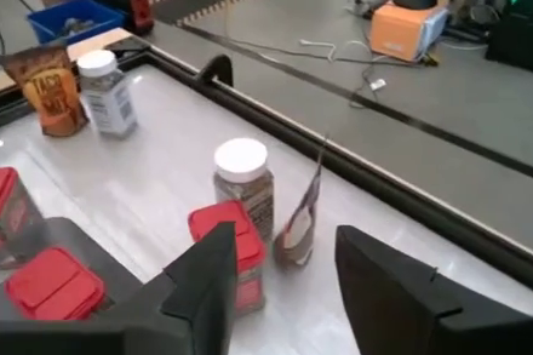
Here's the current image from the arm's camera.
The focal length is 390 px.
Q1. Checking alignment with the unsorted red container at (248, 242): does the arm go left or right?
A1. For the unsorted red container at (248, 242), it's left.

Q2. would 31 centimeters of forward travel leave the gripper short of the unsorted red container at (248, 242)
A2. No.

